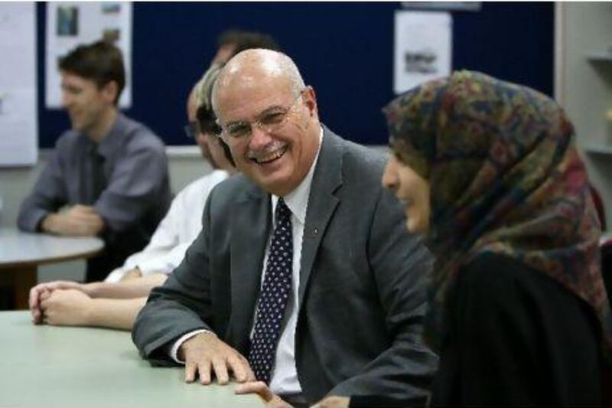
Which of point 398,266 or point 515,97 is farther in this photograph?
point 398,266

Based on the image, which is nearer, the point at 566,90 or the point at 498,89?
the point at 498,89

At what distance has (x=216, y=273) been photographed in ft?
8.29

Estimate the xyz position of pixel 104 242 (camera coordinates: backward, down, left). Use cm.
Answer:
(-483, 16, 83)

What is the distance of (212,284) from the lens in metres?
2.54

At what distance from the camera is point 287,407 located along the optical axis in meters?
2.19

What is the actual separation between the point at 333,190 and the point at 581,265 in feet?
2.74

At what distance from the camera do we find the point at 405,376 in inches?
85.7

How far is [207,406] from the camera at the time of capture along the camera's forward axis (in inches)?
81.7

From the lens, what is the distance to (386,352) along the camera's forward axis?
2.22m

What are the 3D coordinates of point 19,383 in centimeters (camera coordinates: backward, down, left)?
(-223, 34, 54)

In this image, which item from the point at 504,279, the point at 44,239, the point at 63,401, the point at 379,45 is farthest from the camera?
the point at 379,45

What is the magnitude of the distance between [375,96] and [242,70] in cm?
338

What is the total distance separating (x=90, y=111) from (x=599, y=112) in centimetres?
249

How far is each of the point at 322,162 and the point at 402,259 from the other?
0.28m

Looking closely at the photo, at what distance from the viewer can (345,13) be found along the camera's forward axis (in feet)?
18.3

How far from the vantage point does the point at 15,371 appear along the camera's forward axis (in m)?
2.32

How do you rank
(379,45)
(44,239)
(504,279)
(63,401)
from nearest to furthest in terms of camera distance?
1. (504,279)
2. (63,401)
3. (44,239)
4. (379,45)

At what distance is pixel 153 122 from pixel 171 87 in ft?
0.59

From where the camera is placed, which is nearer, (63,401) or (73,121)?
(63,401)

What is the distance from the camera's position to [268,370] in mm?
2391

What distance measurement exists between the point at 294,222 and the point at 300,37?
10.6 ft

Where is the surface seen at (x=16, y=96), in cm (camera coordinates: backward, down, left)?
(-530, -49, 130)
